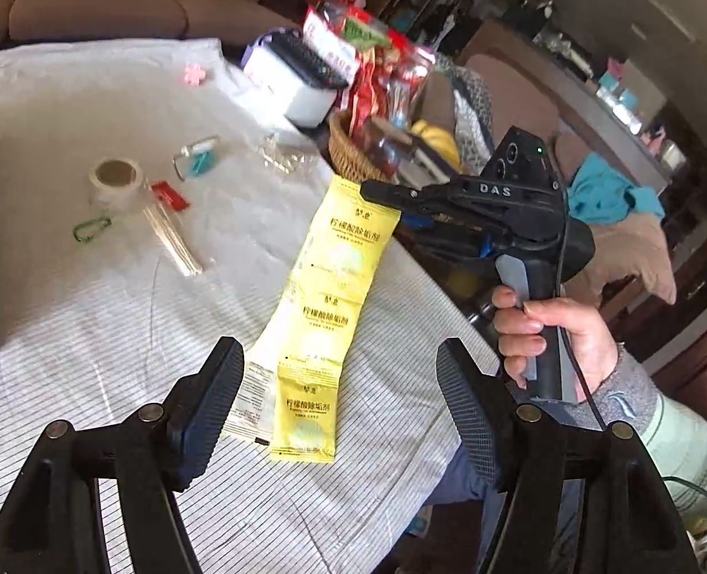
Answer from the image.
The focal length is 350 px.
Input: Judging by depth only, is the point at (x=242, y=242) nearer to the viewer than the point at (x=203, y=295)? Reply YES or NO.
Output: NO
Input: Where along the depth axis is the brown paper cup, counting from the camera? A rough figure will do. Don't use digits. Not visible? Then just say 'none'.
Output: none
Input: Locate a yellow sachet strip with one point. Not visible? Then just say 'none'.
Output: (x=325, y=318)
